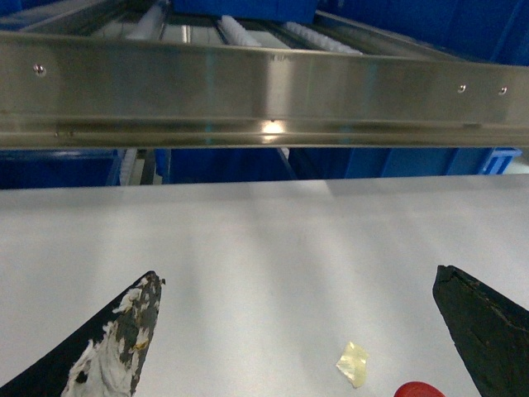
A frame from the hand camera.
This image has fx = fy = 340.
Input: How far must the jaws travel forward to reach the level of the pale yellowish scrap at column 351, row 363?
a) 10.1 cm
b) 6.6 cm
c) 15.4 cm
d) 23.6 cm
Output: a)
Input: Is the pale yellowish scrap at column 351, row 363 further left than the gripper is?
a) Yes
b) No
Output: b)
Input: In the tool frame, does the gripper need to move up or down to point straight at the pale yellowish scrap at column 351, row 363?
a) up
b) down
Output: b)
